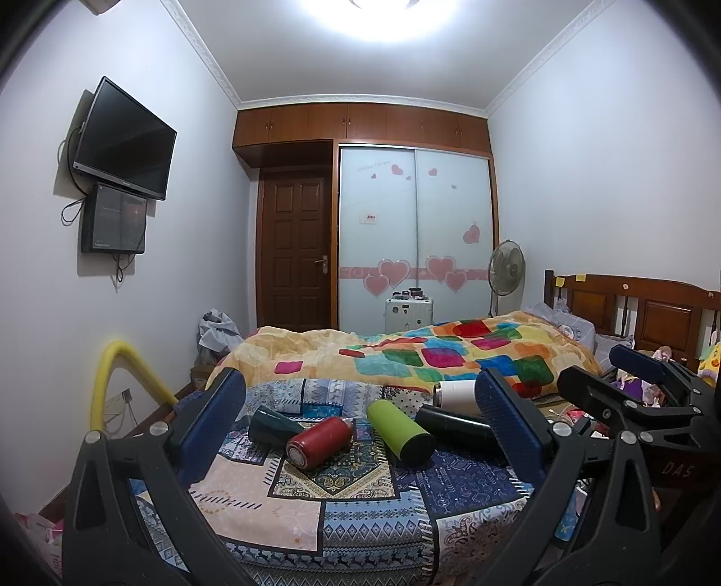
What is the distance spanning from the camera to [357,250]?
7.950 ft

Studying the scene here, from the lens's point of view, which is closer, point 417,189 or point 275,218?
point 417,189

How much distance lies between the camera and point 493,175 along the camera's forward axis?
236.9 cm

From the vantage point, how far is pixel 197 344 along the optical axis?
175.7 cm

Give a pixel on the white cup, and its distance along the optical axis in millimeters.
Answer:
[458,396], 507 millimeters

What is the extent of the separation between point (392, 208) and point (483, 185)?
0.967m

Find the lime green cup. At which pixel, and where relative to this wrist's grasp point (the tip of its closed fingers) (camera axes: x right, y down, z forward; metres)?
(399, 428), offset (0.062, 0.192, 0.281)

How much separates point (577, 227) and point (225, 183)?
9.357ft

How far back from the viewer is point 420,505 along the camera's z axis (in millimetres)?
283

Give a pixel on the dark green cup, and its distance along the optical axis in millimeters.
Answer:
(271, 423), 417 millimeters

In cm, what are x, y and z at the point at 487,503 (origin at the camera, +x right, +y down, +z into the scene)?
(17.1, 29.0, 26.4)

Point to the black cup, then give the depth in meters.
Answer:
(455, 426), 0.414 meters

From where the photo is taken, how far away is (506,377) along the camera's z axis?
34.16 inches

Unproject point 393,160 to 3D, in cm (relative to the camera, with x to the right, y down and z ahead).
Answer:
(28.9, -120.2, 236.5)

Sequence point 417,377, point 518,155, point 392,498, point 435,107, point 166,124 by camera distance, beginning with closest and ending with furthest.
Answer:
point 392,498, point 417,377, point 166,124, point 518,155, point 435,107

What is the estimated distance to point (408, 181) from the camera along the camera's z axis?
2.382 meters

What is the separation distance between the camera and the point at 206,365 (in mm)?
1725

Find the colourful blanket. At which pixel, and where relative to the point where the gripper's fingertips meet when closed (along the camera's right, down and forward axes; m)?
(428, 356), offset (0.255, 0.219, 0.886)

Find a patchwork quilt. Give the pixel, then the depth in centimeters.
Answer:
(352, 505), 29.2 centimeters

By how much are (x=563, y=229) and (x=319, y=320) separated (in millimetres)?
2519

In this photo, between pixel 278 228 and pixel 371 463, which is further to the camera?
pixel 278 228

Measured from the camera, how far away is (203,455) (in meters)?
0.073

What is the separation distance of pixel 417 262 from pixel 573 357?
5.488ft
